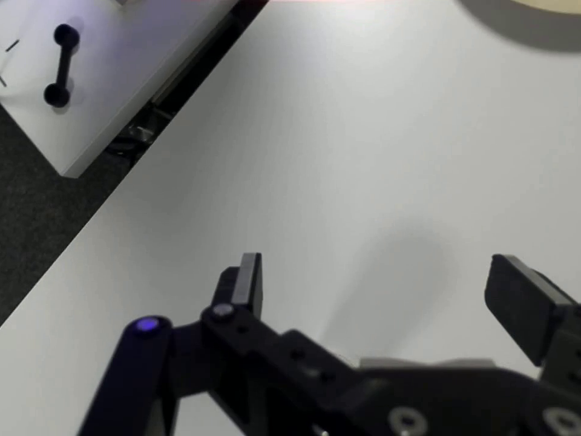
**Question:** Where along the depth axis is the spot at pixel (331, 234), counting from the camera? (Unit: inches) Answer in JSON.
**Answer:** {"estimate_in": 16.1}

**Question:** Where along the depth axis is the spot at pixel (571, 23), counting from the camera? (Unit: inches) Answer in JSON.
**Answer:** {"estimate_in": 14.6}

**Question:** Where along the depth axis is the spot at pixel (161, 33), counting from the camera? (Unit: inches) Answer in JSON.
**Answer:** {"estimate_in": 16.6}

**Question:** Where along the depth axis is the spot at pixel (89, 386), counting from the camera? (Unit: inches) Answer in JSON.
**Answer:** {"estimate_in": 18.1}

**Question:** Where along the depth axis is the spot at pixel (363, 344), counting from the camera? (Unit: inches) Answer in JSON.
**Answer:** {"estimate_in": 15.8}

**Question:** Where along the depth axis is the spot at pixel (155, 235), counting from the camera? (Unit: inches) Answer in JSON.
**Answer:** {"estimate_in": 17.6}

